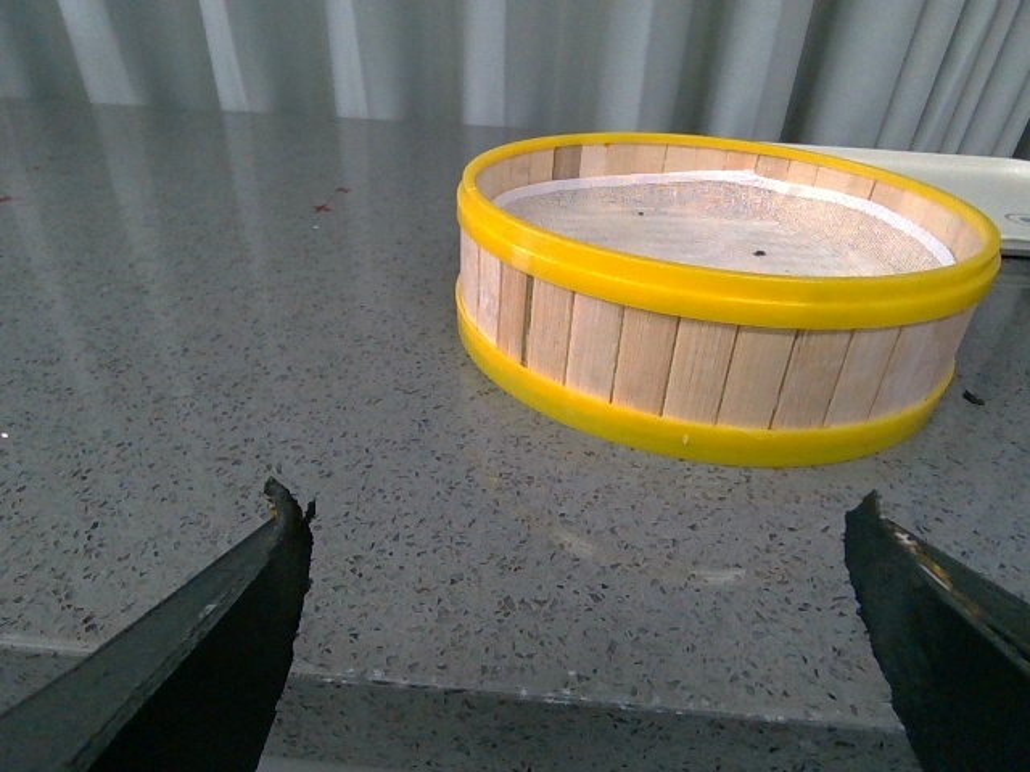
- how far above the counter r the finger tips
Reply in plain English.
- The fingertips are 6 centimeters off the counter.
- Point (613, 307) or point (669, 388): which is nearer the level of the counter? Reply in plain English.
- The one that's lower is point (669, 388).
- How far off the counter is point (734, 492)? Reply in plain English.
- Relative to the counter, the height of point (734, 492) is 0 centimeters.
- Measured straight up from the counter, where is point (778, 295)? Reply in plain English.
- Relative to the counter, the height of point (778, 295) is 6 centimeters.
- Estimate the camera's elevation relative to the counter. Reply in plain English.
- The camera is 14 centimeters above the counter.
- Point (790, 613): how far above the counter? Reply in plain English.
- Measured up from the counter, point (790, 613) is at 0 centimeters.
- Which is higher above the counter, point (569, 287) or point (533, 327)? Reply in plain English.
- Of point (569, 287) and point (533, 327), point (569, 287) is higher.
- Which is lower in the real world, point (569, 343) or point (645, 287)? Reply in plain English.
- Of point (569, 343) and point (645, 287), point (569, 343) is lower.
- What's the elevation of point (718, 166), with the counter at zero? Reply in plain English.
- Point (718, 166) is 5 centimeters above the counter.
